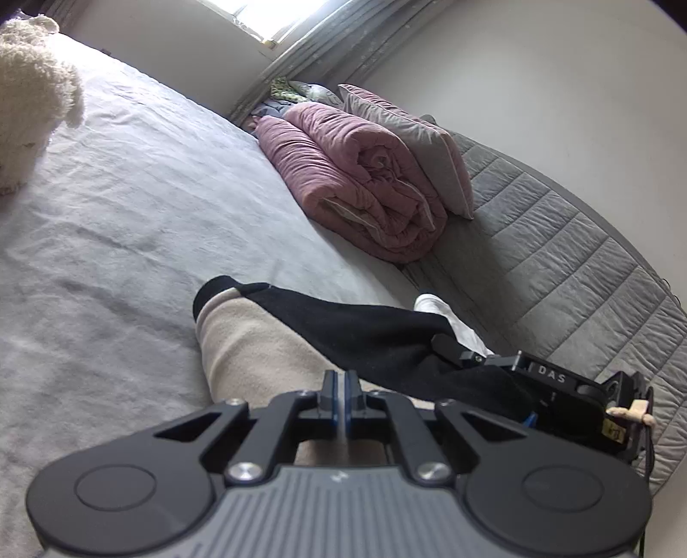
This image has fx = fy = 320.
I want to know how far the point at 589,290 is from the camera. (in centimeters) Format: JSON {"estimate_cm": 72.7}
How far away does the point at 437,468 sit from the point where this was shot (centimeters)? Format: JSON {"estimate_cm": 5.9}
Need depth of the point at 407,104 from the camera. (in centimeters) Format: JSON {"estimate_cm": 162.4}
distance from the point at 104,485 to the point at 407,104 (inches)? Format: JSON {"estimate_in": 80.6}
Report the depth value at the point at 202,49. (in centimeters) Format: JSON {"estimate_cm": 144.4}
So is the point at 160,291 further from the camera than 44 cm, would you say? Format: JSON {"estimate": false}
